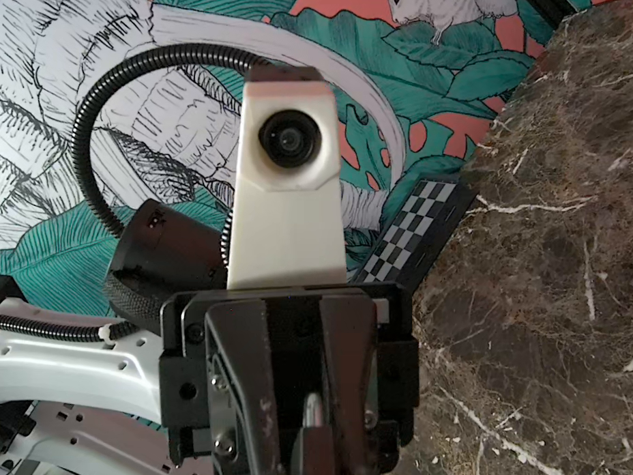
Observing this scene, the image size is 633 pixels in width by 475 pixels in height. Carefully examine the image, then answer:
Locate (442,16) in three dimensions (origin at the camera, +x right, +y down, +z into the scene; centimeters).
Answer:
(20.4, -33.5, 74.1)

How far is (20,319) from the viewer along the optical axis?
351mm

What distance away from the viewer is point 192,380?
0.606 ft

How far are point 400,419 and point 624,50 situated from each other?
574 mm

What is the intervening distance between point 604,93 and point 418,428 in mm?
427

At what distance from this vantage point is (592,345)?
0.386 m

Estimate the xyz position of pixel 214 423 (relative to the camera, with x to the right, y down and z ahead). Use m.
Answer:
(-0.035, 0.060, 0.159)

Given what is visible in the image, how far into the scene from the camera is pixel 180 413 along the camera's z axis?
0.603ft

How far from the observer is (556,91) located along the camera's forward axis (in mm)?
633

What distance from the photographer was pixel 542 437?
37.8 cm

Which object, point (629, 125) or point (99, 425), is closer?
point (99, 425)

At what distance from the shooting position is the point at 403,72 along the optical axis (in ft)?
2.441

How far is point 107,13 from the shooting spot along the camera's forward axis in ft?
2.104

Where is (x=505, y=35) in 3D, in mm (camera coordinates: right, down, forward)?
(317, -316, 768)

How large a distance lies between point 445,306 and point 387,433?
1.388 feet

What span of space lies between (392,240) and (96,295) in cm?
47.2

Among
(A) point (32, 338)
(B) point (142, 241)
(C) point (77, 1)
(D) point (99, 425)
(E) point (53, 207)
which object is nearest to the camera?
(B) point (142, 241)

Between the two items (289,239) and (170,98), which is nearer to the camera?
(289,239)

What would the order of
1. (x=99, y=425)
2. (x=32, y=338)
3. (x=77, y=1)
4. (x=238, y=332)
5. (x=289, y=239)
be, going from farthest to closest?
1. (x=77, y=1)
2. (x=99, y=425)
3. (x=32, y=338)
4. (x=289, y=239)
5. (x=238, y=332)

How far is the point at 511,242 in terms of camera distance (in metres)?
0.540

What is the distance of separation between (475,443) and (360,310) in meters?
0.341

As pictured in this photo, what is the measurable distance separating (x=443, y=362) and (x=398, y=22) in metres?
0.495

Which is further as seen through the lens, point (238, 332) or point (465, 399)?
point (465, 399)
